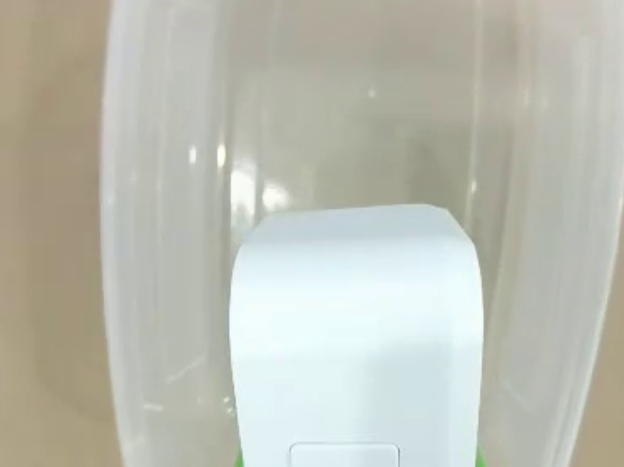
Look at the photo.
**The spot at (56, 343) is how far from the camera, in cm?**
38.0 cm or so.

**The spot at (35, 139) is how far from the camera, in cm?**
35.8 cm or so.

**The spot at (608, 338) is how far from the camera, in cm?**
33.7 cm or so.

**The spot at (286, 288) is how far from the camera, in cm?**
10.4 cm or so.

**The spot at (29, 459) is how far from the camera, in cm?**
40.0 cm or so.

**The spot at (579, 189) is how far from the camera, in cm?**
24.2 cm or so.

